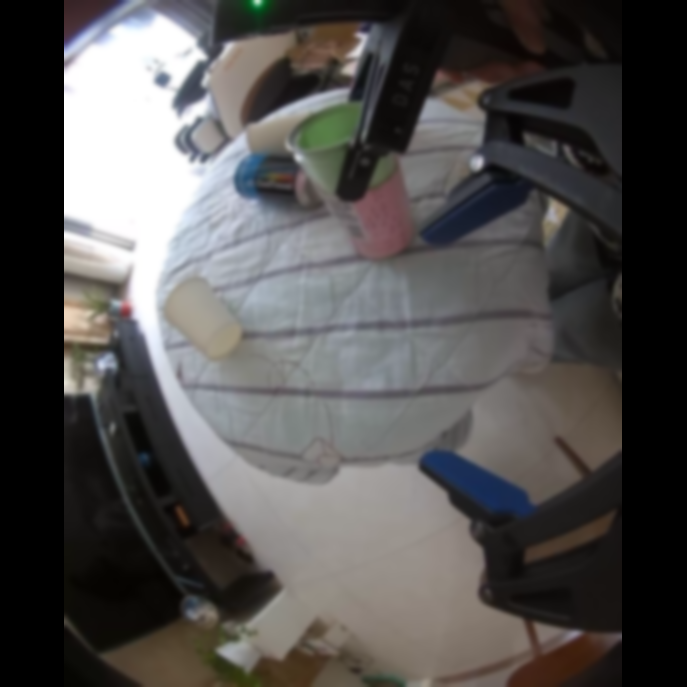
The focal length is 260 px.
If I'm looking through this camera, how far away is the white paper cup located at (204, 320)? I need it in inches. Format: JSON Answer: {"result_in": 10.2}
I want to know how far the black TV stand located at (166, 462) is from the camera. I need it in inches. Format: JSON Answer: {"result_in": 45.3}
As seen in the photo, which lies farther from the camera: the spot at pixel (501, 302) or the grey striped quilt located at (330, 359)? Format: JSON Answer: {"result": "grey striped quilt located at (330, 359)"}
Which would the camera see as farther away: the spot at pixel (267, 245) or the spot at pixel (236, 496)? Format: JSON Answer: {"result": "spot at pixel (236, 496)"}
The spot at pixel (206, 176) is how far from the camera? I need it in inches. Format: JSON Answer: {"result_in": 14.6}
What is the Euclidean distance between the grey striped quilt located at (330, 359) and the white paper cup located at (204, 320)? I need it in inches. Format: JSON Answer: {"result_in": 5.7}
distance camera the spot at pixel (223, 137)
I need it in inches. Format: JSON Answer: {"result_in": 44.8}
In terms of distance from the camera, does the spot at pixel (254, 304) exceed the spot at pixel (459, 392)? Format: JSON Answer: {"result": true}
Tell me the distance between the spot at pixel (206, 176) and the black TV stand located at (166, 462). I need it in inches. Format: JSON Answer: {"result_in": 57.5}
